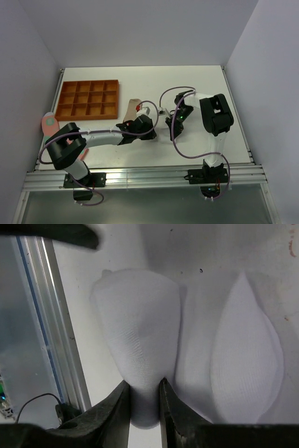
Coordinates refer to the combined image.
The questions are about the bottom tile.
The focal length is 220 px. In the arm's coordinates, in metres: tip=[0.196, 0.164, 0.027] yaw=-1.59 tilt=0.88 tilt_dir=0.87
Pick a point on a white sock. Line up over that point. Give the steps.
White sock: at (140, 323)
Where the gripper would land: (165, 374)
Offset right in the image ≈ 0.010 m (measured parallel to the ground, though from here the point appears left of the landing spot)
Offset up in the image ≈ 0.045 m
Image right, in the arm's axes = (cos(yaw), sin(yaw)) = (cos(-1.59), sin(-1.59)) = (-0.019, -1.000)
Image up, in the arm's axes = (-sin(yaw), cos(yaw)) = (1.000, -0.019)
Move = offset right × image right + offset up × image up = 0.010 × (-0.019, -1.000) + 0.045 × (1.000, -0.019) = (0.045, -0.011) m
Target = tip + move = (0.196, 0.164) + (0.045, -0.011) = (0.241, 0.153) m
Length of the move = √(0.045² + (-0.011)²) = 0.046 m
Already lined up (within 0.02 m)? 0.046 ≥ 0.02, so no
